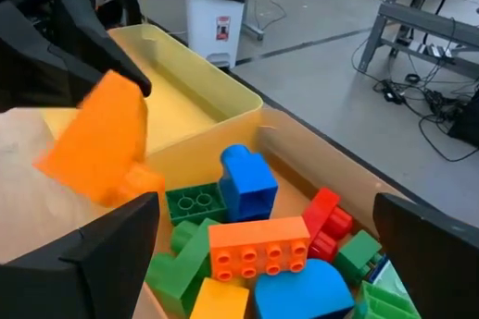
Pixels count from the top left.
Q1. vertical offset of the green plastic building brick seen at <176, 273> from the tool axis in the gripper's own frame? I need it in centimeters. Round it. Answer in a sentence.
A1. For the arm to point straight at the green plastic building brick seen at <176, 273>, its up/down shift in the gripper's own frame is 9 centimeters down.

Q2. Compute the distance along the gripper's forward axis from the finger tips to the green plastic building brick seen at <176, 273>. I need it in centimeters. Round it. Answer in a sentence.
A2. Only counting the approach direction, the green plastic building brick seen at <176, 273> is forward of the fingertip plane by 6 centimeters.

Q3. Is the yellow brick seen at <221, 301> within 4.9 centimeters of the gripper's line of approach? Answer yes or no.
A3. no

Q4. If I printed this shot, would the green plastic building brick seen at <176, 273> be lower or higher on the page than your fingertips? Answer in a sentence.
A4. The green plastic building brick seen at <176, 273> is lower in the shot.

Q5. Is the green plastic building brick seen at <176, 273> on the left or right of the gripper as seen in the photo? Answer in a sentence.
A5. To center on the green plastic building brick seen at <176, 273>, the arm must translate left.

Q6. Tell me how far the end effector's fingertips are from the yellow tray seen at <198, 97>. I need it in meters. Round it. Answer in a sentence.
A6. From the end effector fingertips to the yellow tray seen at <198, 97> it is 0.31 meters.

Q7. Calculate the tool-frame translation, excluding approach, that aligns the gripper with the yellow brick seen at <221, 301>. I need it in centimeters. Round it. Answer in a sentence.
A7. To line the gripper up with the yellow brick seen at <221, 301> in its own frame, it should move 2 centimeters left and 10 centimeters down.

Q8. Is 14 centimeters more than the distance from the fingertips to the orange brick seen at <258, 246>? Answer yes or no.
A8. yes

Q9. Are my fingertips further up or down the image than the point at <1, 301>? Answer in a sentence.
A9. The fingertips are further up in the image.

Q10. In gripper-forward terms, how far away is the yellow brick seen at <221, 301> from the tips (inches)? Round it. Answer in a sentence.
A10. In the pointing direction, the distance still to close between the jaws and the yellow brick seen at <221, 301> is 2 inches.

